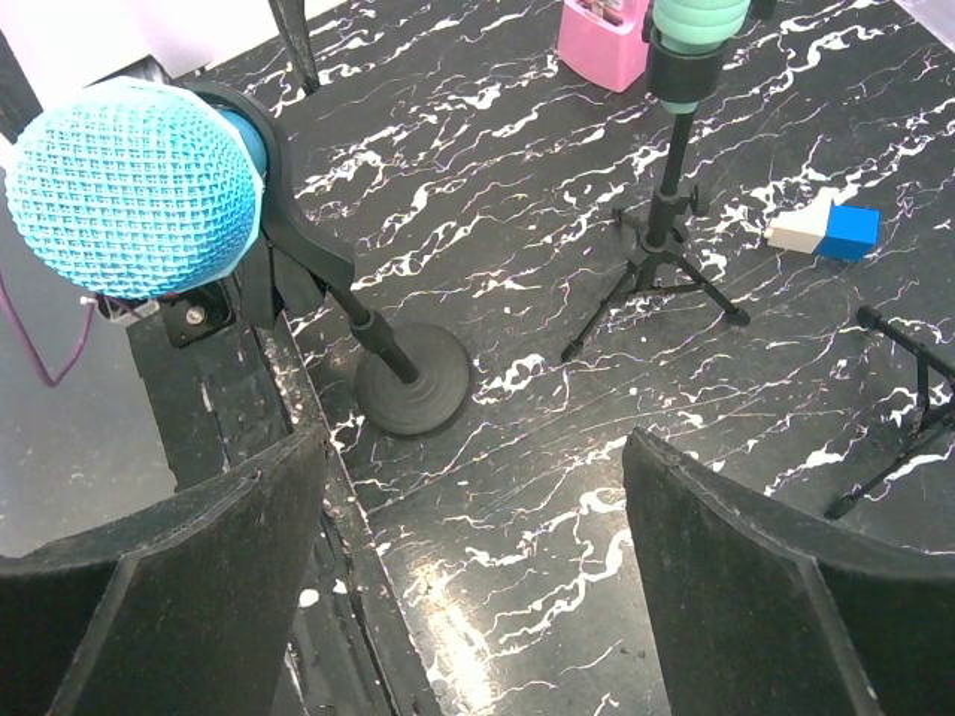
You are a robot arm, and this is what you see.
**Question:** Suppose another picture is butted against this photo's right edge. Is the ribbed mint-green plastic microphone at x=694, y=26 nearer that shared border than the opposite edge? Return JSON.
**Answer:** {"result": "yes"}

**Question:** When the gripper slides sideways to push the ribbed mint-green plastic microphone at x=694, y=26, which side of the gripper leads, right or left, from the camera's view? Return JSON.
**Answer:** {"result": "right"}

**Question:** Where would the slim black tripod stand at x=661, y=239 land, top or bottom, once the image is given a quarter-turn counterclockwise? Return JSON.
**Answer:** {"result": "top"}

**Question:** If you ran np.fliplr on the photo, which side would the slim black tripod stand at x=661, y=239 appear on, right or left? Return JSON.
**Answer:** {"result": "left"}

